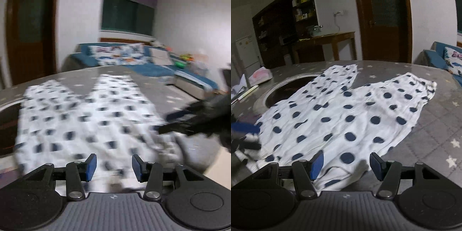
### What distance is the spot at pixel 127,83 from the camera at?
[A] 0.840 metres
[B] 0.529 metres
B

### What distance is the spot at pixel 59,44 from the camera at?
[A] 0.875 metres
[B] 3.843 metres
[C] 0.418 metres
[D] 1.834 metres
D

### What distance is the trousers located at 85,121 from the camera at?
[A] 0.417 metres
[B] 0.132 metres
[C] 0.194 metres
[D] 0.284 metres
D

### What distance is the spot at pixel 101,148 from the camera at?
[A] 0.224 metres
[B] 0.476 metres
A

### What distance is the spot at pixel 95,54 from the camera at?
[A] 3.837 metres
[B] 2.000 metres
B

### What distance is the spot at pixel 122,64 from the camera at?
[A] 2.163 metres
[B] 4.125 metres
A

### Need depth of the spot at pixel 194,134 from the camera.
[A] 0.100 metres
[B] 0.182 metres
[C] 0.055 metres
B

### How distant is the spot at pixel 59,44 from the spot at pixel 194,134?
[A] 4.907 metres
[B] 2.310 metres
B

